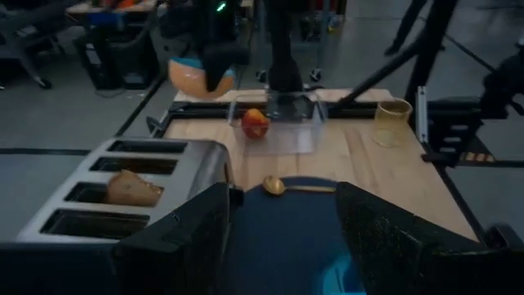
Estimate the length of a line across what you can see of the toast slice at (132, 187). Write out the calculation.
True size ≈ 7.8 cm
Edges: (107, 185), (161, 190)
Size in pixels = √((161 - 107)² + (190 - 185)²) = 54 px
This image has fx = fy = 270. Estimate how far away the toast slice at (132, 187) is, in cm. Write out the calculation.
Depth = focal length × true size / size in pixels = 270 × 7.8 / 54 = 39.0 cm
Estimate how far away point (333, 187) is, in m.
0.605
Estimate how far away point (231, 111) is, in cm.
69.0
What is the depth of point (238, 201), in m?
0.508
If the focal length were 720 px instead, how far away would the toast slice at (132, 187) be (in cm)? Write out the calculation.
Depth = focal length × true size / size in pixels = 720 × 7.8 / 54 = 104.0 cm
